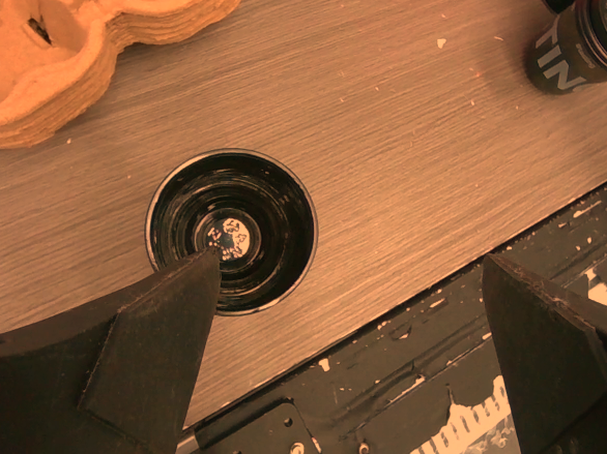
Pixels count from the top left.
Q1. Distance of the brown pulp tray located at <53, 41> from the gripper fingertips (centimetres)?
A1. About 25.6 centimeters.

